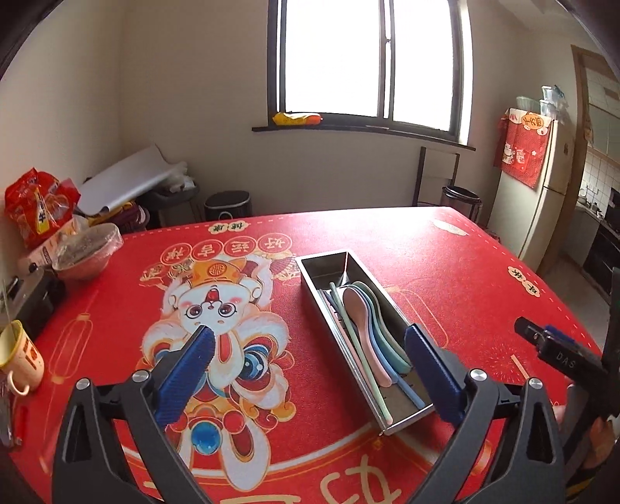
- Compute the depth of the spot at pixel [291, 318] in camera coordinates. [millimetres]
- Approx. 327 millimetres
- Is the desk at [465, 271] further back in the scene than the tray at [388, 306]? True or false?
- True
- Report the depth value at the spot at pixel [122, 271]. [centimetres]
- Approx. 39.9 centimetres
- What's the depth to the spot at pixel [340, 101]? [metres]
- Approx. 1.195 metres
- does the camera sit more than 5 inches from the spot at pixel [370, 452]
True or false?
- True
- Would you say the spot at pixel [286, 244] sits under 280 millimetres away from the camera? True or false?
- False
